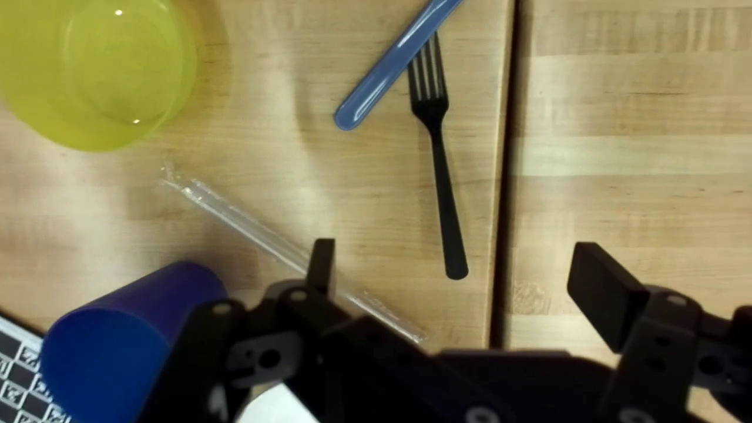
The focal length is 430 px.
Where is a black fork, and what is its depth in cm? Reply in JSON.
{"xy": [446, 205], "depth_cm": 28.1}
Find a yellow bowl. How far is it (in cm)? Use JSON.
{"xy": [130, 71], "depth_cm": 29.5}
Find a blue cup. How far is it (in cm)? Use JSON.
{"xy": [111, 352], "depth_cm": 29.0}
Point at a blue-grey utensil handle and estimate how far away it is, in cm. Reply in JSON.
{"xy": [382, 76], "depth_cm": 28.3}
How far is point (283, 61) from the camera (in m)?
0.291
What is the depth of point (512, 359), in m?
0.095
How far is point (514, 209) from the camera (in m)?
0.309
